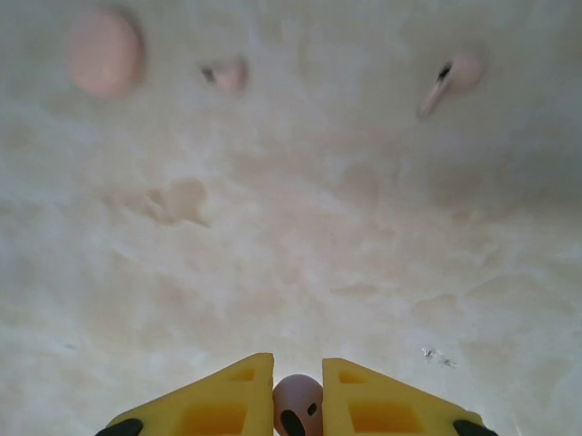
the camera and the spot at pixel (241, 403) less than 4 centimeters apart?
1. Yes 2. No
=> 2
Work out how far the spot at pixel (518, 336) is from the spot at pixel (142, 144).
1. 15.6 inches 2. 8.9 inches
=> 2
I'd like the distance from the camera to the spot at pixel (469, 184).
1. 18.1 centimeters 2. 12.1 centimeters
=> 1
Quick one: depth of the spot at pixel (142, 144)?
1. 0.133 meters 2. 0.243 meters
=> 2
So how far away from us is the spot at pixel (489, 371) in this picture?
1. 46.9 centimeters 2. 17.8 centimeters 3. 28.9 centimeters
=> 2
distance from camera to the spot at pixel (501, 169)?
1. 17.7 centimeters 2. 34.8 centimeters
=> 1
